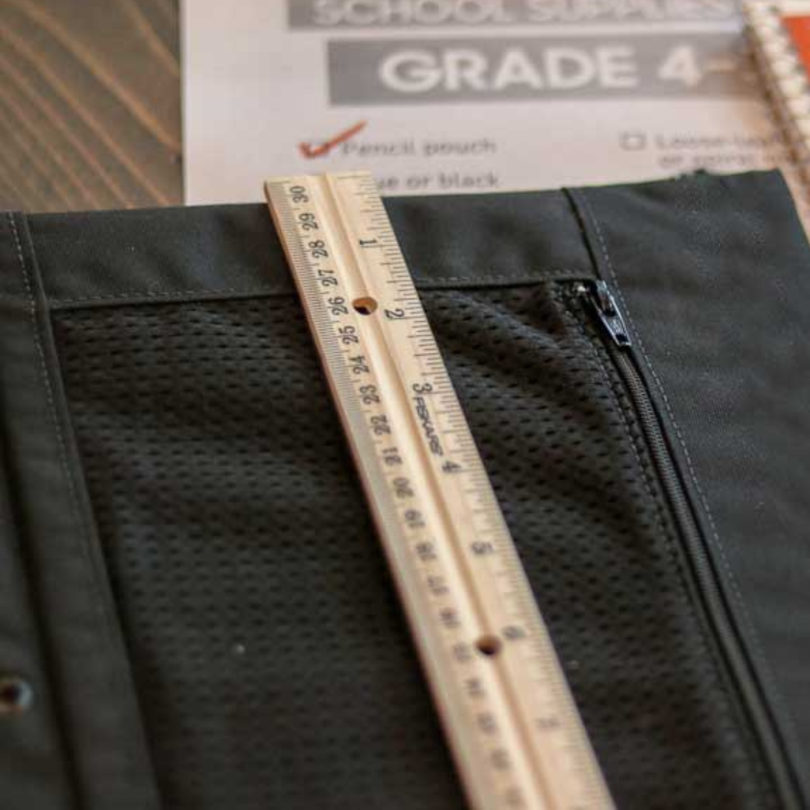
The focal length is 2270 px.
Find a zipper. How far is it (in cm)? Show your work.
Location: (692, 536)
Opposite edges: (592, 281), (795, 805)
Apparent size = √((795 − 592)² + (805 − 281)²) = 562 px
Actual size ≈ 13.9 cm
Depth = focal length × actual size ÷ apparent size = 2270 × 13.9 ÷ 562 = 56.1 cm
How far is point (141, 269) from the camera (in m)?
0.577
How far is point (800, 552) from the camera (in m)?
0.571
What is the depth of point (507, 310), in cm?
59.3
